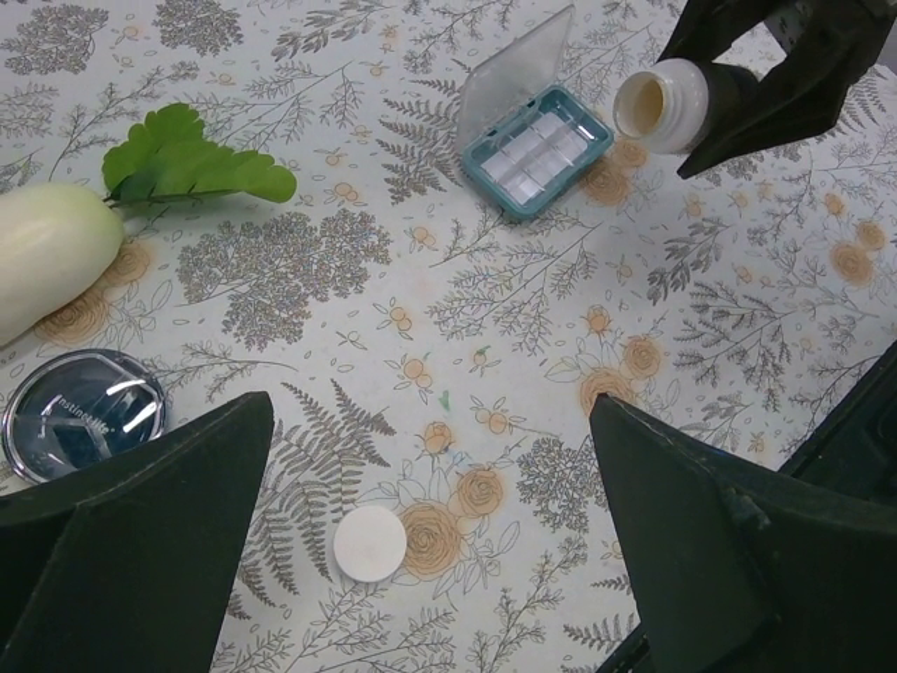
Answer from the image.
Q1. Looking at the fingertips, which is closer: the green leaf located at (175, 122) or the bottle located at (667, 105)?
1) the green leaf 2) the bottle
A1. 2

Q2. Can you confirm the white radish located at (60, 234) lies to the right of the end effector?
1) No 2) Yes
A2. 1

Q3. How much farther forward along the gripper's axis is the white radish located at (60, 234) than the fingertips?
1) 13.5 cm 2) 47.2 cm 3) 7.2 cm 4) 25.2 cm
A3. 1

